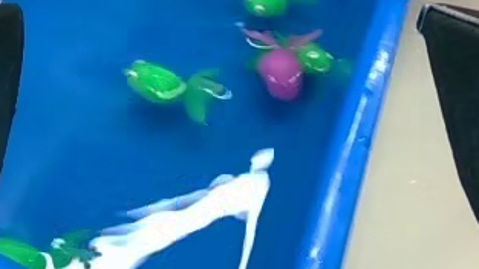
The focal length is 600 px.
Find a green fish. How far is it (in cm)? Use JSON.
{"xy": [156, 83], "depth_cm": 23.6}
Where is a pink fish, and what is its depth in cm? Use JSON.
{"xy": [279, 66], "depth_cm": 24.3}
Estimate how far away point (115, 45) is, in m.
0.26
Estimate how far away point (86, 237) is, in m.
0.20
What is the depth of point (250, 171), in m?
0.22
